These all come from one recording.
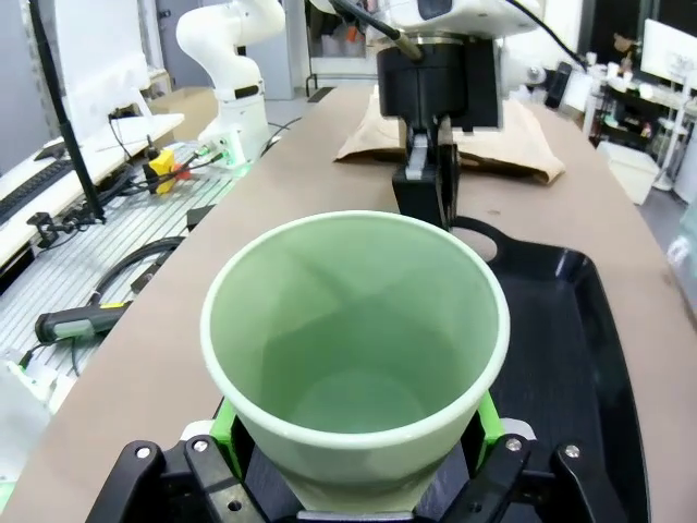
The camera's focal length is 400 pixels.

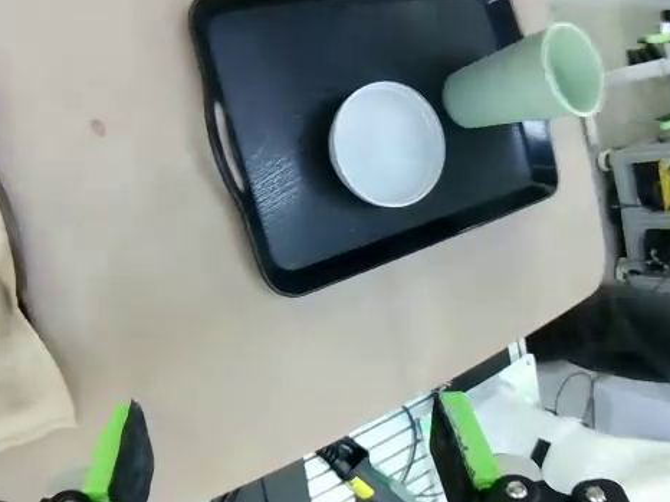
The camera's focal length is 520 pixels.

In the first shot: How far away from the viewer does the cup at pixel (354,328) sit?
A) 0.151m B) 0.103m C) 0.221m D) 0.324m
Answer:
A
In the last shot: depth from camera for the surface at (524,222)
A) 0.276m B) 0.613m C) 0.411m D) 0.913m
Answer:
B
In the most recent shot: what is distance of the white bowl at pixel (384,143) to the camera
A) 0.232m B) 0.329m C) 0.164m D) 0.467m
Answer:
D
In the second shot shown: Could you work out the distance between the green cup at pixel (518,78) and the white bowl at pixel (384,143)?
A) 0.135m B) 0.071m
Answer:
A
